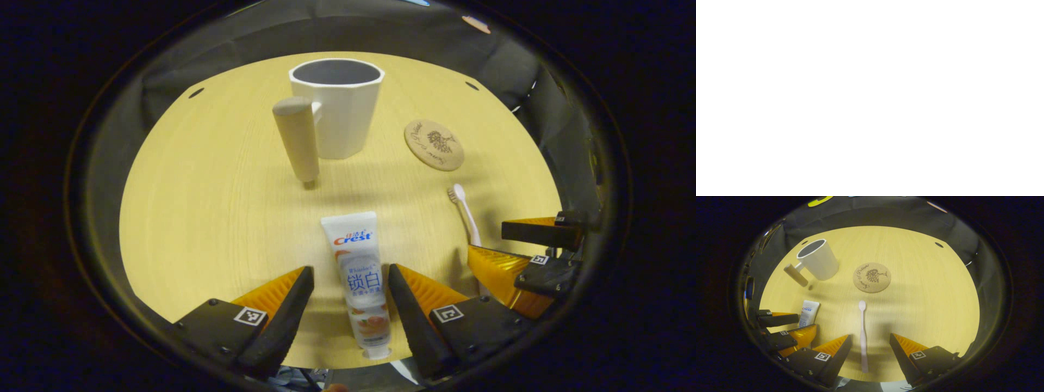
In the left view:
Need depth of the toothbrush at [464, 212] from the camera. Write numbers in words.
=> nineteen centimetres
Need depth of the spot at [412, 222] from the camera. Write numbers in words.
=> eighteen centimetres
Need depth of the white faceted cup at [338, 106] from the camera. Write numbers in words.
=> twelve centimetres
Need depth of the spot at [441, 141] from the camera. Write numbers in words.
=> twenty-two centimetres
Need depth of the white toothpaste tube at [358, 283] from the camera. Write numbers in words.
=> fourteen centimetres
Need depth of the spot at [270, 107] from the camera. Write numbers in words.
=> twenty-four centimetres
